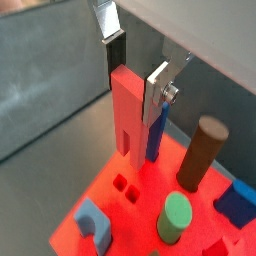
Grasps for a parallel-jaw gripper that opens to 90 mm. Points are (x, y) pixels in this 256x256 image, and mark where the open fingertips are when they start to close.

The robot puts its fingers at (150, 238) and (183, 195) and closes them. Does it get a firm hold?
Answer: Yes

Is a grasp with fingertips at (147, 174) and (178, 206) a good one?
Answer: No

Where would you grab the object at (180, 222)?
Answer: [[155, 202], [189, 241]]

